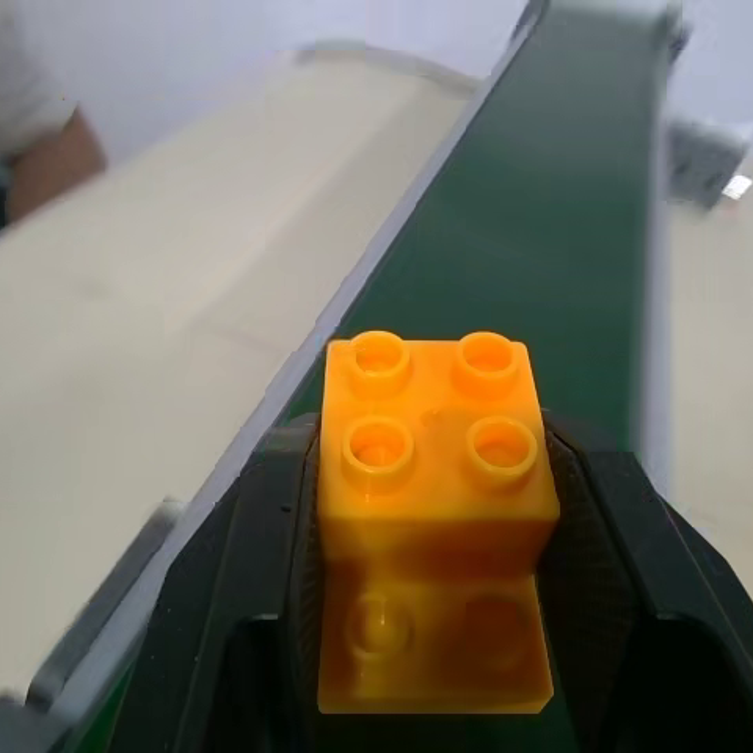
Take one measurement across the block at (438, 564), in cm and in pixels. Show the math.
Actual size ~ 5.3 cm
Edge pixels: (438, 341), (438, 712)
Size in pixels = 712 - 341 = 371 px
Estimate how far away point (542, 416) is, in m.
0.09
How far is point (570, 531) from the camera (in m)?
0.07
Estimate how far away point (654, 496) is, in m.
0.07
